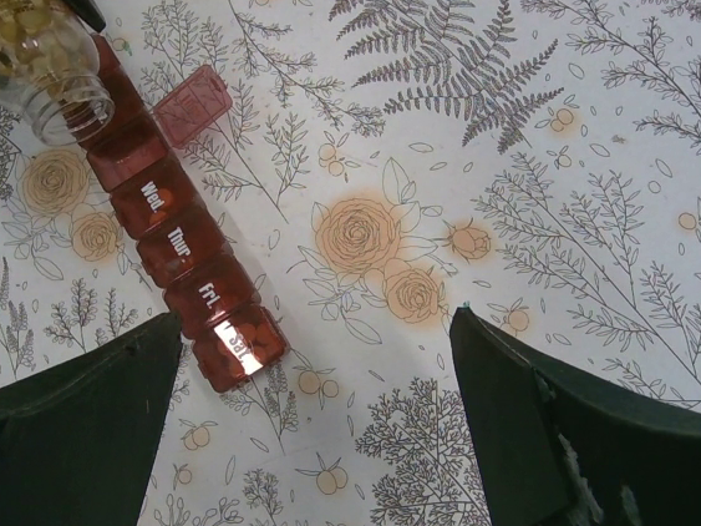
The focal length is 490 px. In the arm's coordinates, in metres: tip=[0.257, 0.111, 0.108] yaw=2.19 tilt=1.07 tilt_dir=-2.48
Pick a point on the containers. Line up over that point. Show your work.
Containers: at (189, 269)
Spot straight below the gripper: (332, 337)
Offset right in the image ≈ -0.067 m
Offset up in the image ≈ 0.030 m
Image right, in the arm's axes = (cos(yaw), sin(yaw)) = (cos(2.19), sin(2.19)) = (-0.580, 0.814)
Image up, in the arm's axes = (-sin(yaw), cos(yaw)) = (-0.814, -0.580)
Move = offset right × image right + offset up × image up = -0.067 × (-0.580, 0.814) + 0.030 × (-0.814, -0.580) = (0.014, -0.072) m
Goal = tip + move = (0.257, 0.111) + (0.014, -0.072) = (0.271, 0.039) m
Length of the move = √(0.014² + (-0.072)²) = 0.073 m
Lined up before the move (within 0.02 m)? 0.073 ≥ 0.02, so no
